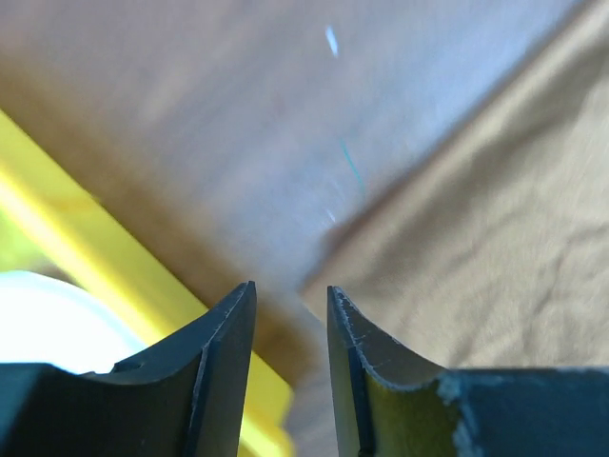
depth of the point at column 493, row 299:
19 cm
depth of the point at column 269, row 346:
23 cm
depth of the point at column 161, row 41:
21 cm
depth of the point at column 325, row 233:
21 cm
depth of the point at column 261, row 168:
21 cm
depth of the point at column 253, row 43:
20 cm
